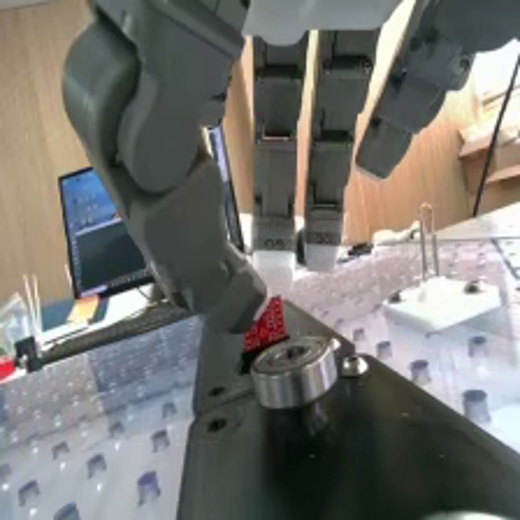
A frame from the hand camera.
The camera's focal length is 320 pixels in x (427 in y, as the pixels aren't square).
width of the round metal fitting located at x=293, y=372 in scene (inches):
0.9
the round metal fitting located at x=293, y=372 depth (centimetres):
8.0
